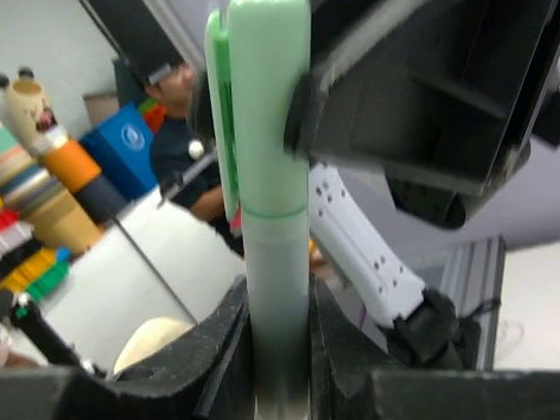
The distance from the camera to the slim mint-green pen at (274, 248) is 0.10 metres.
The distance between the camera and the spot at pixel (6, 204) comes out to 2.24 metres.
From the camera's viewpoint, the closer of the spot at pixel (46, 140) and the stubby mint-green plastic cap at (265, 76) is the stubby mint-green plastic cap at (265, 76).
